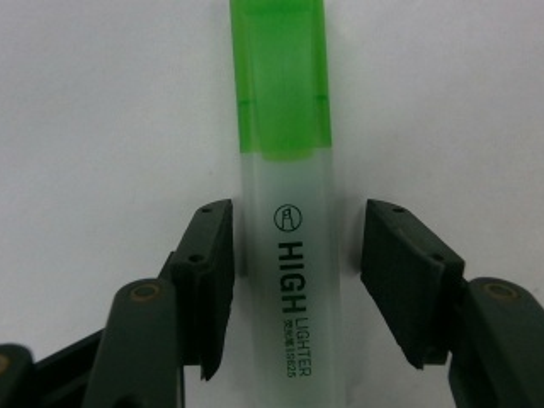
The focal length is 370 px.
Can you tell how far the highlighter near 291,281 is from the camera?
The highlighter near 291,281 lies at roughly 0.088 m from the camera.
point 225,72 or point 198,315 nearer to camera
Comparing how far point 225,72 and point 198,315 are from the camera, the nearer is point 198,315.
what depth is point 119,177 at
Point 119,177 appears at a camera distance of 0.112 m.
Report the depth value at point 468,140.
The photo places point 468,140 at a depth of 0.112 m.
Along the viewing direction, how far away is point 157,245?
The camera is separated from point 157,245 by 0.114 m.
